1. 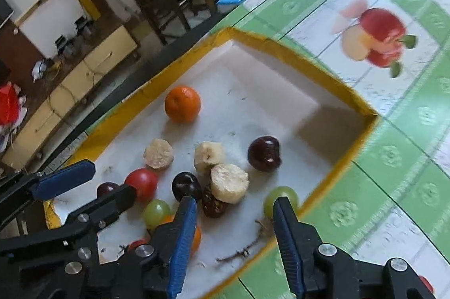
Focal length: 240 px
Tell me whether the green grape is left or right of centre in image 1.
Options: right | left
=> left
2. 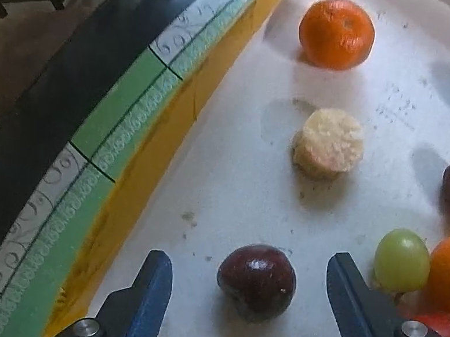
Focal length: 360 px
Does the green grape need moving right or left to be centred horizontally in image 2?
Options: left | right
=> left
